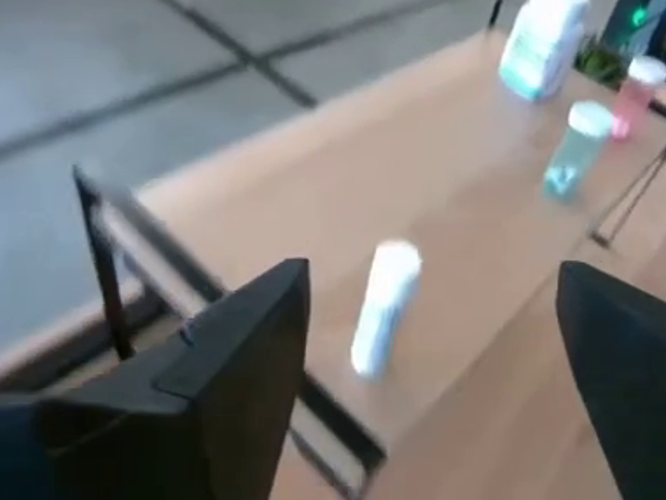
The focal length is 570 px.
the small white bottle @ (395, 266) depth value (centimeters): 21
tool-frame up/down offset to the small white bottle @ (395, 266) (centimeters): down 4
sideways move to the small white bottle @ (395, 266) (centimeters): left 1
